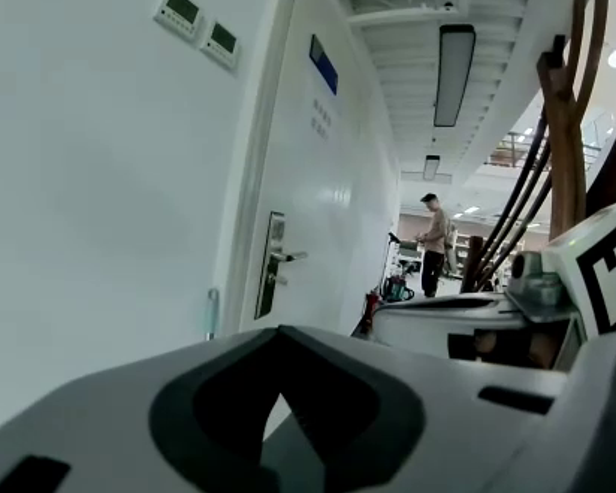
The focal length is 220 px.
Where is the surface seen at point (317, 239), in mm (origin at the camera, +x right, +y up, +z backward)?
(41, 27, -937)

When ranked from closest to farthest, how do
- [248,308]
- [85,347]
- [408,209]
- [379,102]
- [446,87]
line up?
1. [85,347]
2. [248,308]
3. [446,87]
4. [379,102]
5. [408,209]

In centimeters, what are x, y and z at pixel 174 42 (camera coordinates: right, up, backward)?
(-20.4, 32.1, -23.0)

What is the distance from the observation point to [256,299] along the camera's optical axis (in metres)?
0.620

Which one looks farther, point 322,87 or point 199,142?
point 322,87

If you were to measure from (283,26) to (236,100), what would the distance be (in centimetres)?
29.4

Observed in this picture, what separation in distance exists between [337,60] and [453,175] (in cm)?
430.5

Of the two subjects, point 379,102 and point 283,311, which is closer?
point 283,311

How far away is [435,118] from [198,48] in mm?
2061

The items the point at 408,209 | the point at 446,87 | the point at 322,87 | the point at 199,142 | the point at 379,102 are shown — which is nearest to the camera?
the point at 199,142

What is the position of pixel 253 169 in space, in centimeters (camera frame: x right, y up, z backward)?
(-11.9, 17.0, -46.6)

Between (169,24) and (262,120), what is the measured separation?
0.277 metres

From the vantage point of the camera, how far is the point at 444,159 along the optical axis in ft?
11.353

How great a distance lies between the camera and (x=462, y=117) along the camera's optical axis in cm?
205.4

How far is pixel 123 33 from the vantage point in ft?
0.525

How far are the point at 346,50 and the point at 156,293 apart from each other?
4.137 ft

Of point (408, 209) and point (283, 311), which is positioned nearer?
point (283, 311)

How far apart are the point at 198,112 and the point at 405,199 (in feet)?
15.880

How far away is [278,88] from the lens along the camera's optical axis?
503 millimetres

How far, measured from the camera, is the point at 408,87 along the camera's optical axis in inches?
67.33

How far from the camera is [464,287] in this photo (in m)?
2.786

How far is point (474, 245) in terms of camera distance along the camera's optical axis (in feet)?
8.874

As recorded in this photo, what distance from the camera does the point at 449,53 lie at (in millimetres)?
882
